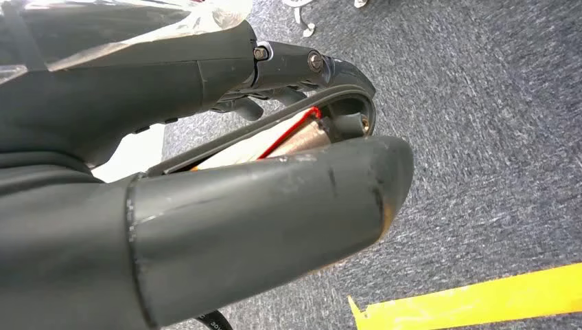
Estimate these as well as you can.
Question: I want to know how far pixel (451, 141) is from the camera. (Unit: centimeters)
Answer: About 57.4 centimeters from the camera.

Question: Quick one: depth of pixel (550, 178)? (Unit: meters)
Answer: Estimated at 0.459 meters.

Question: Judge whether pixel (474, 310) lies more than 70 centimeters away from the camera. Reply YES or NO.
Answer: NO

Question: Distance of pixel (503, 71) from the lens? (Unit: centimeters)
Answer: The camera is 54.8 centimeters from pixel (503, 71).

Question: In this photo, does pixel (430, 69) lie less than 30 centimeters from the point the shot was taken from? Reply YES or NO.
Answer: NO

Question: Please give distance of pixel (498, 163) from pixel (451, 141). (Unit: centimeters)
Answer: Close to 9.0 centimeters.

